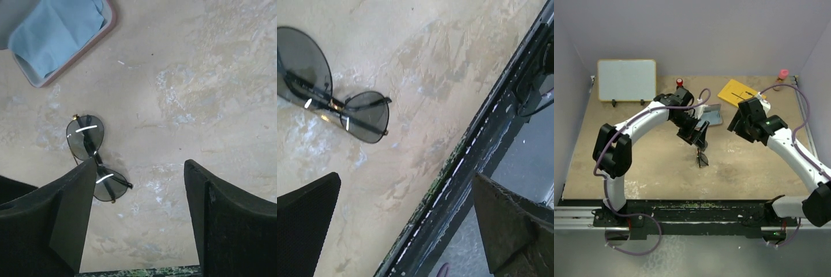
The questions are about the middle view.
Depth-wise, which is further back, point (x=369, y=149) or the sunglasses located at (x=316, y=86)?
Point (x=369, y=149).
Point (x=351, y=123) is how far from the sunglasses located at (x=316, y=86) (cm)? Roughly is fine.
5 centimeters.
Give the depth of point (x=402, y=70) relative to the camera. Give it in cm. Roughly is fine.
25 centimeters.
